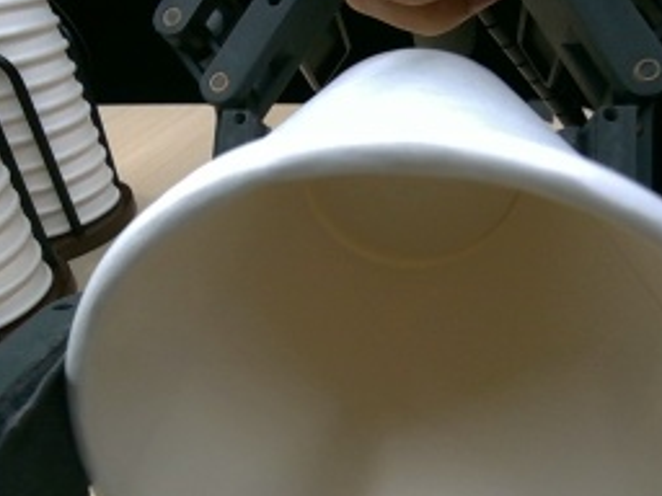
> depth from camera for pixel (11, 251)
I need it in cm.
27.3 centimeters.
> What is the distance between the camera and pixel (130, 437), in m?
0.075 meters.
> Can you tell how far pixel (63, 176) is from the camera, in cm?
33.6 centimeters.
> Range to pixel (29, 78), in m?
0.308 meters.
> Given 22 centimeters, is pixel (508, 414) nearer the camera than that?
Yes.
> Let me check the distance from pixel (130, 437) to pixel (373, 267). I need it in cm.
9.4 centimeters.
